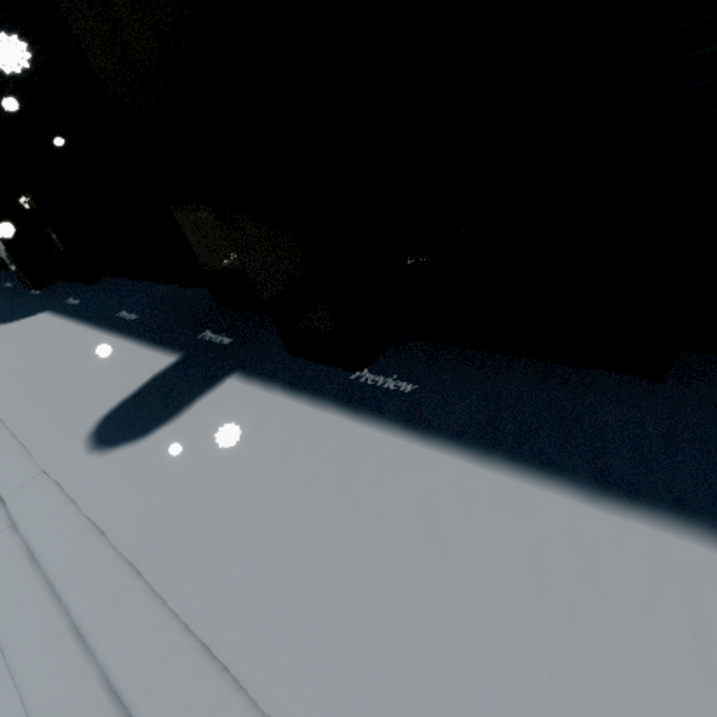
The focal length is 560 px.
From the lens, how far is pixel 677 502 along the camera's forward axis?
8.23 ft

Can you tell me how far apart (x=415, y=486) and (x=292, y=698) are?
44.3 inches

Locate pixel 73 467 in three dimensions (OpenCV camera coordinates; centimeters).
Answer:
(-233, 86, 486)

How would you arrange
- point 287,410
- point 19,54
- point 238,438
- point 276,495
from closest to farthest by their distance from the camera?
point 19,54 → point 276,495 → point 238,438 → point 287,410

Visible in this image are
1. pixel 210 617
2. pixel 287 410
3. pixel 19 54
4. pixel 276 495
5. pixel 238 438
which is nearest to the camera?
pixel 19 54

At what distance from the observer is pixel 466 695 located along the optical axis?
2262 millimetres

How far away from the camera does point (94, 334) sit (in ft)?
25.4

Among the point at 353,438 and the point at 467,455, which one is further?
the point at 353,438

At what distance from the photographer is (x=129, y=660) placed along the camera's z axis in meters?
2.98

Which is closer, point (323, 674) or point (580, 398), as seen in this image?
point (323, 674)

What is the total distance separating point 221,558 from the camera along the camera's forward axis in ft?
11.0

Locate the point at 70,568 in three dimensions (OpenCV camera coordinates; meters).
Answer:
(-1.76, 1.26, 3.73)

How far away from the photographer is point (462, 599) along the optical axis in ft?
8.40

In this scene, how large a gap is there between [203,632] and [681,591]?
2179mm

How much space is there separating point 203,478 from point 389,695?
210cm

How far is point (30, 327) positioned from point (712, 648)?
994 centimetres

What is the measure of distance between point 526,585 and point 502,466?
0.69 metres

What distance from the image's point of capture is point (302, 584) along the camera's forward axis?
2.98m

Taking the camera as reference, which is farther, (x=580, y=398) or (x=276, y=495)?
(x=276, y=495)

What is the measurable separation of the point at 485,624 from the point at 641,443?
46.5 inches

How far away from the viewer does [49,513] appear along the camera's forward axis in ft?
14.3

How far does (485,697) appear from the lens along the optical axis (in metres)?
2.22

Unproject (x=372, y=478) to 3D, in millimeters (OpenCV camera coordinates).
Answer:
(91, 683, 3394)
